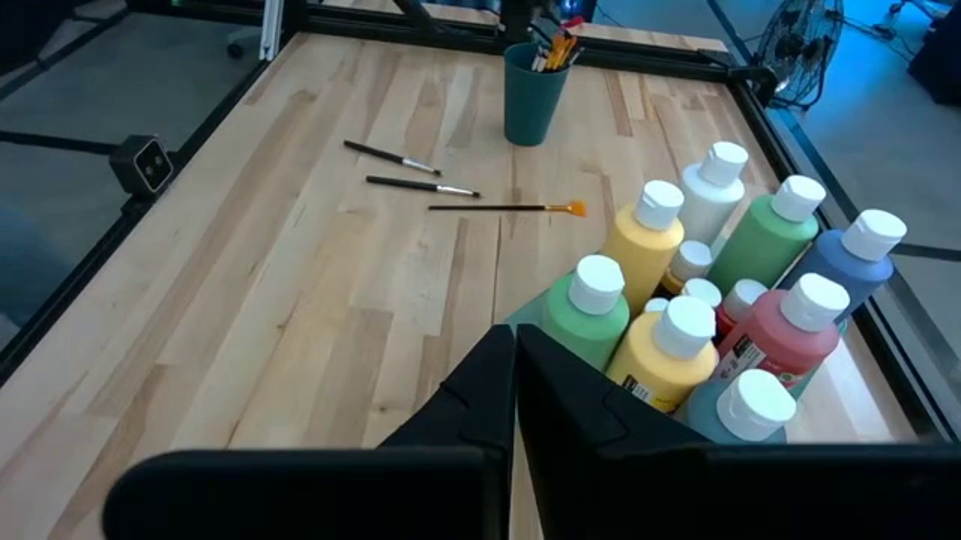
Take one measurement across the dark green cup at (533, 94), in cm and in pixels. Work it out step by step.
Physical size ≈ 6.6 cm
Opposite edges: (505, 94), (560, 94)
Size in the image = 560 - 505 = 55 px
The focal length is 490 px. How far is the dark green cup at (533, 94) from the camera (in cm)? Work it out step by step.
Depth = focal length · physical size / size in the image = 490 · 6.6 / 55 = 58.8 cm
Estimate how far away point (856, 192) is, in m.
2.122
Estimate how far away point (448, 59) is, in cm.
78.1
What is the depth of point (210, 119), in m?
0.609
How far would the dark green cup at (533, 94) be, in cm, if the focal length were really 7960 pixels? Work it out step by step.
Depth = focal length · physical size / size in the image = 7960 · 6.6 / 55 = 955.2 cm
